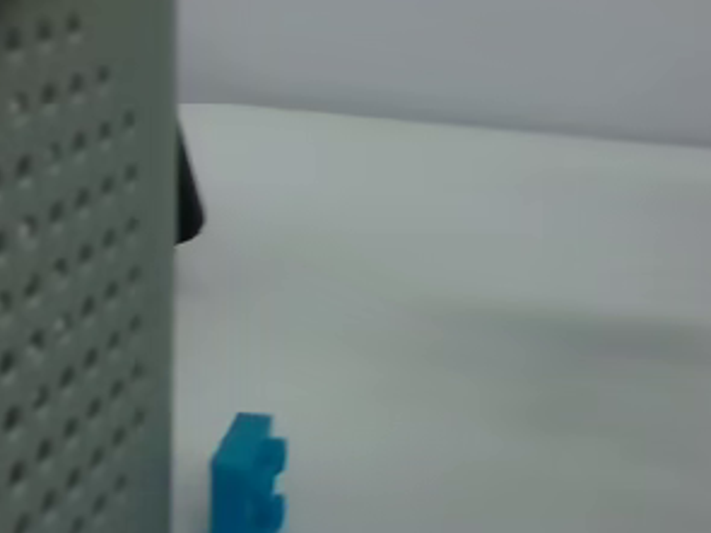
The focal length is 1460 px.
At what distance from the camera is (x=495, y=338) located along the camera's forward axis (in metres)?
0.523

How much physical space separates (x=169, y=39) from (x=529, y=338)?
0.859 feet

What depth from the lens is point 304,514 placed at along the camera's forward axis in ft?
1.276

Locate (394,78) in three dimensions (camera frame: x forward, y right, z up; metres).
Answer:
(0.872, 0.022, 0.109)

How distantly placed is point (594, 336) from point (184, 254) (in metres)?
0.179

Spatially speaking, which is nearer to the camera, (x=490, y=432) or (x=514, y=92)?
(x=490, y=432)

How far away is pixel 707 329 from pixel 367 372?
0.432 feet

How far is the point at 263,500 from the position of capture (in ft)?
1.158

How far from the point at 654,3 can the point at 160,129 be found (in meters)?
0.561

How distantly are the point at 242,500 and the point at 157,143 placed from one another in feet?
0.322

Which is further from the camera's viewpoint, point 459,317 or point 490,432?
point 459,317

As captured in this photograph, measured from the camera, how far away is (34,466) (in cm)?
25.1

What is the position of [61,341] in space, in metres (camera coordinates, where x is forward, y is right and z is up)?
(0.259, -0.052, -0.013)

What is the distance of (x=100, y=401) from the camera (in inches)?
10.87

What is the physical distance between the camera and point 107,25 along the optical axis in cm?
26.2

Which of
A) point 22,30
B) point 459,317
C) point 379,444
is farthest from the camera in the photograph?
point 459,317

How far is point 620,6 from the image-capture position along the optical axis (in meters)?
0.812

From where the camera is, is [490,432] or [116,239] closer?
[116,239]

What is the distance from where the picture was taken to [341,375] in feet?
1.597

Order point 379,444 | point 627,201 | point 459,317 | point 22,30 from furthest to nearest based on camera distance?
point 627,201
point 459,317
point 379,444
point 22,30

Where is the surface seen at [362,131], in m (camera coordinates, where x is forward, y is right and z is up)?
(0.836, 0.004, 0.076)

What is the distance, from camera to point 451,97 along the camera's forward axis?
33.92 inches
